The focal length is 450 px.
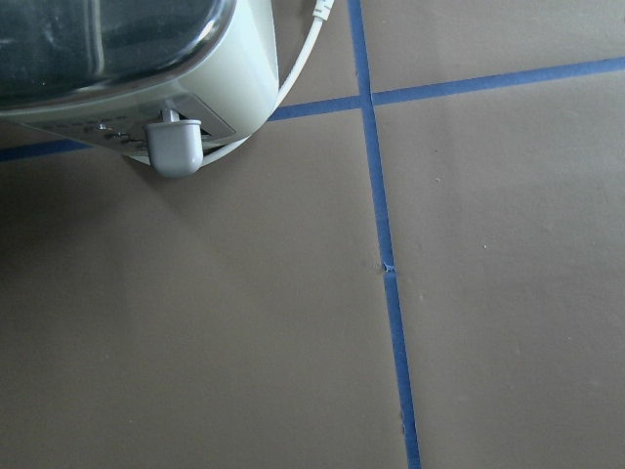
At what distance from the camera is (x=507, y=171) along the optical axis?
13.88 inches

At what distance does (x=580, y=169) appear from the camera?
0.350 m

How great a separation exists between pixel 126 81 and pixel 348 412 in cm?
29.1

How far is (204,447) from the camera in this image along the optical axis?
1.210 ft

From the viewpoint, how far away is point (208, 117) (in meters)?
0.254

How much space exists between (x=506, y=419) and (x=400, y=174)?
8.32 inches

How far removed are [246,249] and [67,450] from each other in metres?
0.224

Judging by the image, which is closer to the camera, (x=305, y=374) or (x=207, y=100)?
(x=207, y=100)

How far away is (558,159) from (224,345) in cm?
30.0

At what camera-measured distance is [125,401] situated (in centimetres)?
37.0

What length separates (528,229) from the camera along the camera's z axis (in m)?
0.354

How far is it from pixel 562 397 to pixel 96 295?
38.1cm

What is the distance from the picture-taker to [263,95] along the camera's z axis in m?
0.292

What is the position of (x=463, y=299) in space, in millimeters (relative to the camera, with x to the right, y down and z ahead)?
(118, 49, 358)

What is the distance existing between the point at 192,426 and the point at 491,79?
1.190 ft

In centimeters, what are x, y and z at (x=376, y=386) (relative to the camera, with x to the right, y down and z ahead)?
(5.1, 11.9, 36.2)

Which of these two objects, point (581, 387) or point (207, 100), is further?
point (581, 387)

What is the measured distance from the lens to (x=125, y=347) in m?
0.368

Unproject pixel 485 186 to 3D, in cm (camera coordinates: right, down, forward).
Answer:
(13.4, -4.0, 35.4)

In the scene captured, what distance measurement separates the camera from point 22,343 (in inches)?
14.61
